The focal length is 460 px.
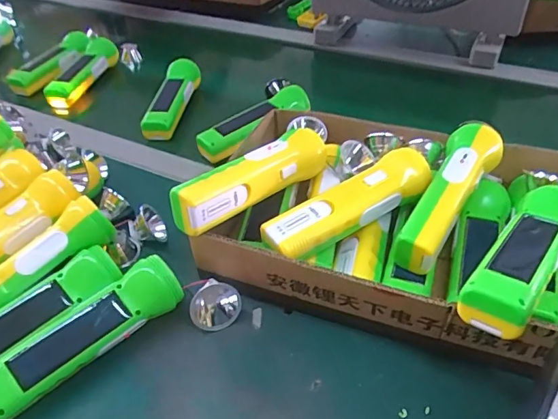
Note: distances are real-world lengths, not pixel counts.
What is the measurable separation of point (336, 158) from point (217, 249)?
16.2 cm

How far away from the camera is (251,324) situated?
412 mm

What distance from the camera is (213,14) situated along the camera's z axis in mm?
1043

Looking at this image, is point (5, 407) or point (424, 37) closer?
point (5, 407)

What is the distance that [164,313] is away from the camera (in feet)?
1.353

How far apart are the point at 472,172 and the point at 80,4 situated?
117.1 cm

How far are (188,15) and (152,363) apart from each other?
0.885 metres

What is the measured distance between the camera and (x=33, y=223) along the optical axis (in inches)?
17.15

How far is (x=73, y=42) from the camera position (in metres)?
0.883

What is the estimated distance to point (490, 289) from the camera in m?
0.294

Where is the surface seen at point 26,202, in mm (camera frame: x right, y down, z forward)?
(-240, -7, 442)

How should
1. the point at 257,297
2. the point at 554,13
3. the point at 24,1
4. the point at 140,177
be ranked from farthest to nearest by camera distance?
the point at 24,1, the point at 554,13, the point at 140,177, the point at 257,297

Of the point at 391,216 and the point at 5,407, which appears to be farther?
the point at 391,216

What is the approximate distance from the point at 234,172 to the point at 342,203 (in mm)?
97

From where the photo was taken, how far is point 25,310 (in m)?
0.402

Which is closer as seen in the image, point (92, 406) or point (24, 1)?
point (92, 406)

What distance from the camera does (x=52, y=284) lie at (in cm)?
41.0

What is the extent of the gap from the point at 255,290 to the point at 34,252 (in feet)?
0.657

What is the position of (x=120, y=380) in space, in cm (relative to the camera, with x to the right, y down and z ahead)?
(-13.0, 14.1, 38.2)

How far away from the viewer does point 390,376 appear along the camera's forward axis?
1.205 ft

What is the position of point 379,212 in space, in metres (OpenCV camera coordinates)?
(0.089, 0.003, 0.410)

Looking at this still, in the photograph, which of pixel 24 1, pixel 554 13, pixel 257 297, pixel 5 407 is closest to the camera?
pixel 5 407

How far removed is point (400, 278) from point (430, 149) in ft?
0.501
